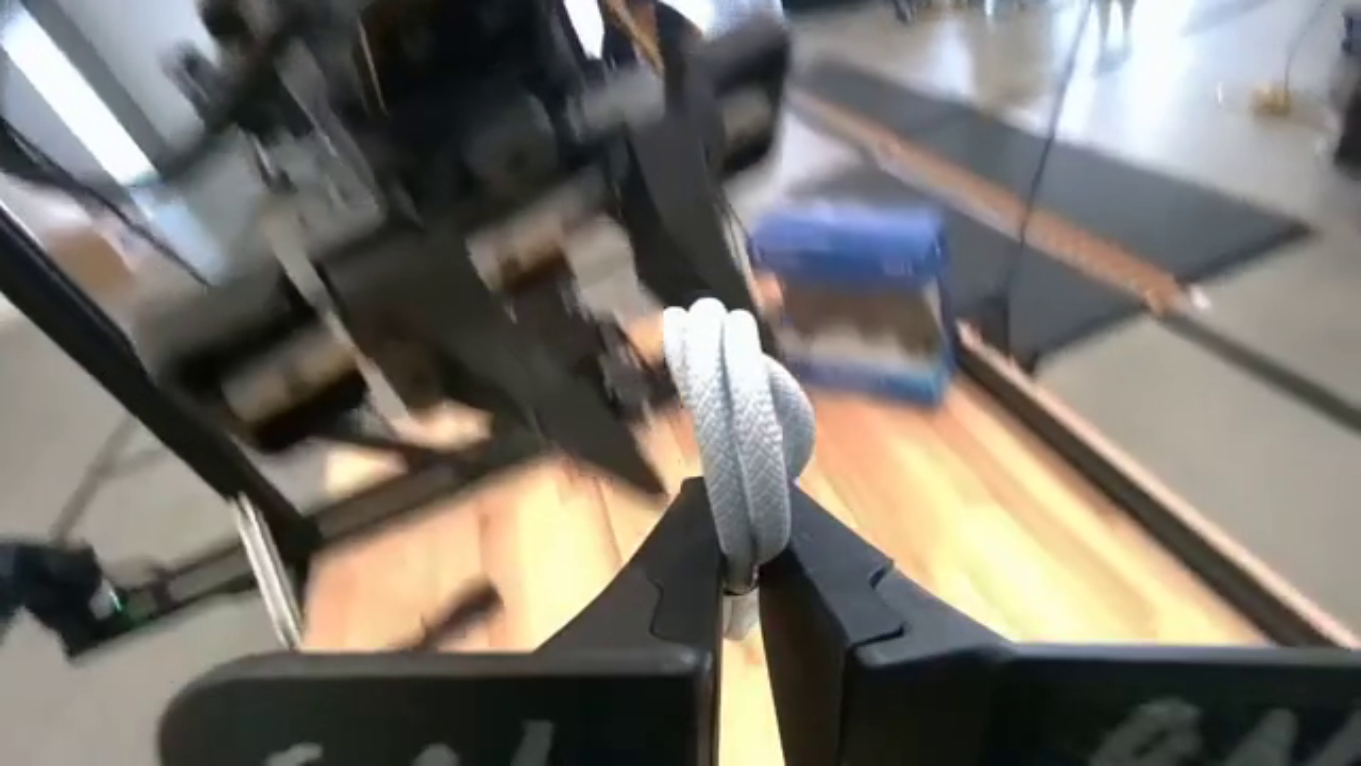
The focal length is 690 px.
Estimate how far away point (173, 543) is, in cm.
229.6
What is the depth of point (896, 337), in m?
0.674
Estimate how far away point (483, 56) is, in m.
0.172
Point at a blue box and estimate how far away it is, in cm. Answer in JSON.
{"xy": [853, 254], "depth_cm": 61.2}
